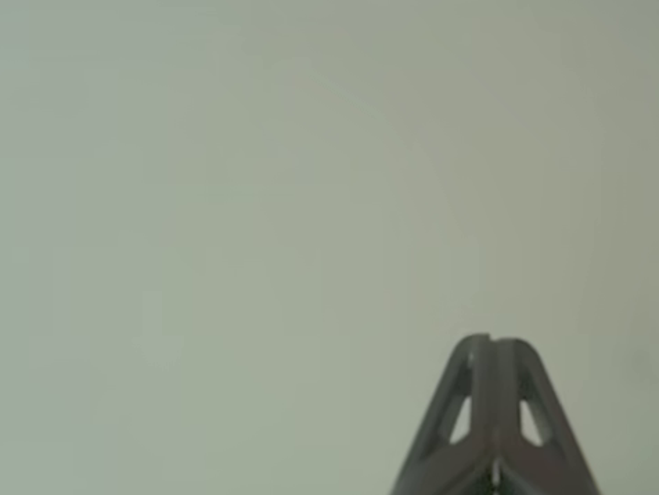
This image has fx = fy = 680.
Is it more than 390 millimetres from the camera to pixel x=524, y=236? yep
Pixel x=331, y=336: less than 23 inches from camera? nope
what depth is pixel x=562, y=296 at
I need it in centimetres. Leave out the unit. 79
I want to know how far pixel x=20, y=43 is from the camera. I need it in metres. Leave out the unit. 0.71
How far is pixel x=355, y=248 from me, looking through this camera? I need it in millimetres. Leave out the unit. 786
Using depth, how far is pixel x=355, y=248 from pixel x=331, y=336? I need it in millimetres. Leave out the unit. 118
